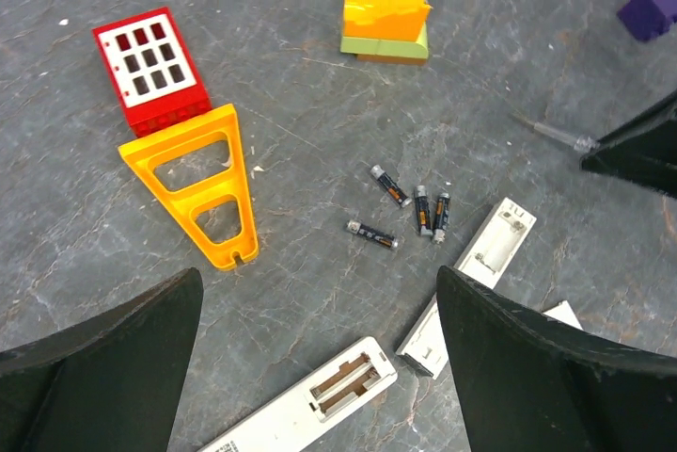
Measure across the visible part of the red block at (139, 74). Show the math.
Physical size ≈ 6.2 cm
Endpoints: (113, 85), (189, 55)
Size in pixels = sqrt((189 - 113)^2 + (85 - 55)^2) = 82 px
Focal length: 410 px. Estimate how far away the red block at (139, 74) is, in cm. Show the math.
Distance from the camera = focal length * physical size / size in pixels = 410 * 6.2 / 82 = 31.0 cm
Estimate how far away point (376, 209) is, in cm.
33.3
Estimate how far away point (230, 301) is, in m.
0.30
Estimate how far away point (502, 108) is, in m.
0.37
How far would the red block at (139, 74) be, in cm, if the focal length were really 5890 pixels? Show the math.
Distance from the camera = focal length * physical size / size in pixels = 5890 * 6.2 / 82 = 445.3 cm
